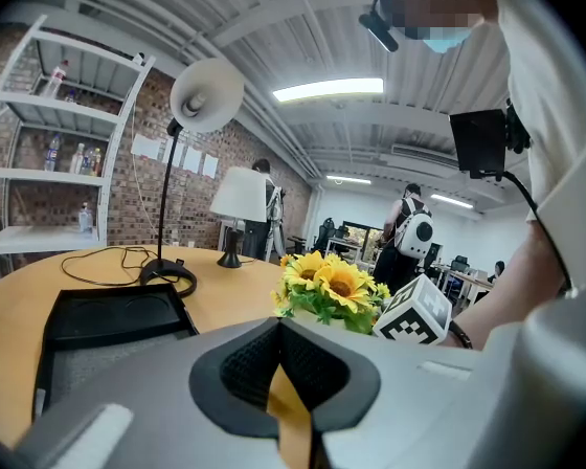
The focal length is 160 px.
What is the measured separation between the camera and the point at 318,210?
17.753 ft

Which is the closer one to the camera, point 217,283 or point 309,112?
point 217,283

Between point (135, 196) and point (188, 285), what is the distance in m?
1.648

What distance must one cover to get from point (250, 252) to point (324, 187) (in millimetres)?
4327

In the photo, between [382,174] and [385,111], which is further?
[382,174]

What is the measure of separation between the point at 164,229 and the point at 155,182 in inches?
22.28

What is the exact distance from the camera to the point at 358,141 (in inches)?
120.76

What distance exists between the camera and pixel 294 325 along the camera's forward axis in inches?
3.63

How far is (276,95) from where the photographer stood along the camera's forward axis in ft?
4.929

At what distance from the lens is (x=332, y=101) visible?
1564mm

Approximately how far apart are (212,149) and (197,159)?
0.302m

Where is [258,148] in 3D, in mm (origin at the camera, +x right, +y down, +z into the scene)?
(-619, -1649, 2747)

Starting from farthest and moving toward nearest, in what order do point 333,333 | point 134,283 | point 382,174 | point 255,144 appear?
1. point 382,174
2. point 255,144
3. point 134,283
4. point 333,333

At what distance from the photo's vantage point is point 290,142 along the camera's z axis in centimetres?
297.7

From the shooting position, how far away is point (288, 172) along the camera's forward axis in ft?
12.997

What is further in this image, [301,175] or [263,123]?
[301,175]

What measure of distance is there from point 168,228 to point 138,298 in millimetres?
1855

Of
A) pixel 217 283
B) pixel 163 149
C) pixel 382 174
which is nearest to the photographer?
pixel 217 283

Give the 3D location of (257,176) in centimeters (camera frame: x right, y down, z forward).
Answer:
(-11.7, -20.0, 51.4)

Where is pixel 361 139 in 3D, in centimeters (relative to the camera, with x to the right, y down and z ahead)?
(147.2, -199.3, 297.0)

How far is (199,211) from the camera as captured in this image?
1.948 meters

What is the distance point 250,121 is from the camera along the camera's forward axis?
91.97 inches

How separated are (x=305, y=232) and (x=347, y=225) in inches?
60.12
